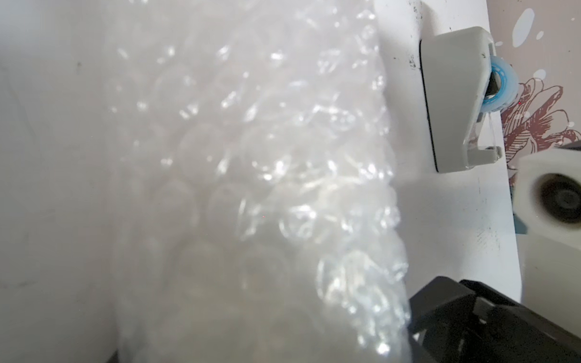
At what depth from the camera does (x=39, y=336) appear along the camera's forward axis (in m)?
0.08

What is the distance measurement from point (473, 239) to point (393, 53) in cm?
23.9

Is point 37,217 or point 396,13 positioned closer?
point 37,217

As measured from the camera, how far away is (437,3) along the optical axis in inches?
13.60

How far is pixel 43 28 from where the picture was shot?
71 mm

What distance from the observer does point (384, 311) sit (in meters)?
0.08

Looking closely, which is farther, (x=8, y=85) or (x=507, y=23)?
(x=507, y=23)

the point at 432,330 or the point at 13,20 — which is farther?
the point at 432,330

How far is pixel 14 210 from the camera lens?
0.231ft

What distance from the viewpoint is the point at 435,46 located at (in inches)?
11.17

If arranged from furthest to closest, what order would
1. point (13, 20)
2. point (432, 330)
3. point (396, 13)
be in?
1. point (396, 13)
2. point (432, 330)
3. point (13, 20)

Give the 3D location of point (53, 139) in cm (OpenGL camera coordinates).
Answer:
(-5.9, 1.0, -7.5)

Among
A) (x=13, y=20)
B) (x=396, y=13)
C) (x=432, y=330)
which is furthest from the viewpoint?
(x=396, y=13)

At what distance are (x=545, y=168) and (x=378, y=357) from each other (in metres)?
0.12

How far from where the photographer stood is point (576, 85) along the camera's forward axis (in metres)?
0.58

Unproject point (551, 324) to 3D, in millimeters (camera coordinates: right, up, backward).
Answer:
(113, -57, -157)

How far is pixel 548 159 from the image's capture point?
0.14 meters

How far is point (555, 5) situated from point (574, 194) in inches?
25.53

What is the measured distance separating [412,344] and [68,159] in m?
0.10

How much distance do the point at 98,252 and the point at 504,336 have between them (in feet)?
0.57

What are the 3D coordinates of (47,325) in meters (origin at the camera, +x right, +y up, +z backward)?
(-0.059, -0.032, -0.078)

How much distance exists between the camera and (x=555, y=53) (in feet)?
1.94

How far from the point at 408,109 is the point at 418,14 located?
9.8cm
